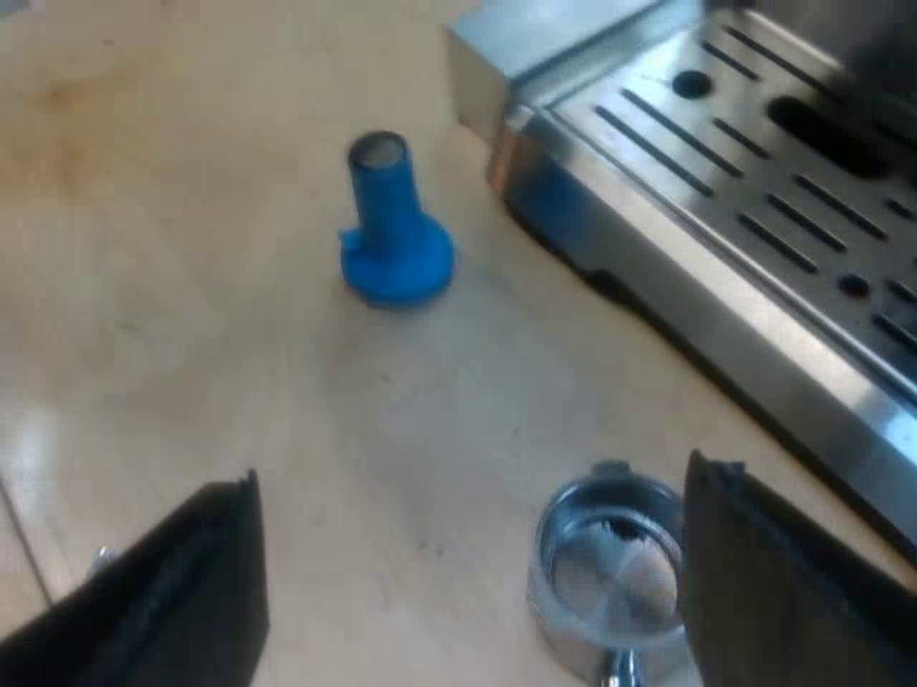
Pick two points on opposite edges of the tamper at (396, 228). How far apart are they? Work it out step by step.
Actual size ≈ 7.7 cm
Edge pixels: (396, 133), (396, 308)
Apparent size = 308 − 133 = 175 px
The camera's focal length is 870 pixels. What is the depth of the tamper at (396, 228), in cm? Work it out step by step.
Distance from the camera = focal length × actual size ÷ apparent size = 870 × 7.7 ÷ 175 = 38.3 cm
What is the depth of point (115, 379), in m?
0.383
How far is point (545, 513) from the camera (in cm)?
29.6
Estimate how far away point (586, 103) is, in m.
0.368
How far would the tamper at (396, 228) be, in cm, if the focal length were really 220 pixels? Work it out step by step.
Distance from the camera = focal length × actual size ÷ apparent size = 220 × 7.7 ÷ 175 = 9.7 cm
